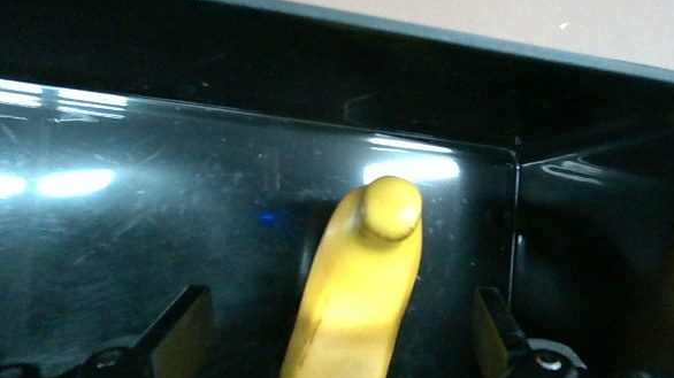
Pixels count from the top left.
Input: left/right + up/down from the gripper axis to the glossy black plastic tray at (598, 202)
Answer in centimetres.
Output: right 9.7 centimetres and up 4.1 centimetres
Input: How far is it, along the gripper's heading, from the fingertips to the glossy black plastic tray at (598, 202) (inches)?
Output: 0.4 inches
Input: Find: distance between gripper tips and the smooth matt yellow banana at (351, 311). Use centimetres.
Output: 1.6 centimetres
